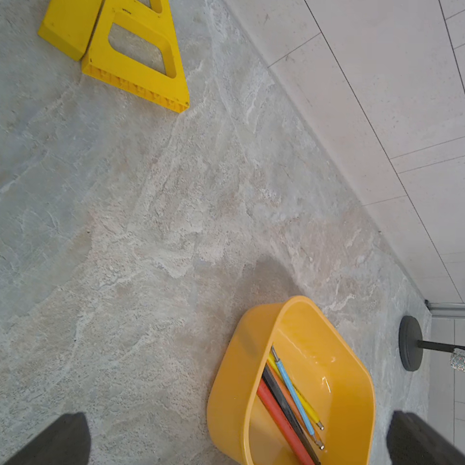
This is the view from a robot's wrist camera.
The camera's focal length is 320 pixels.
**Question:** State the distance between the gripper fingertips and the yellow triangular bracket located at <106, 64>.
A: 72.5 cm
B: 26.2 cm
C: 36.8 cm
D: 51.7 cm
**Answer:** B

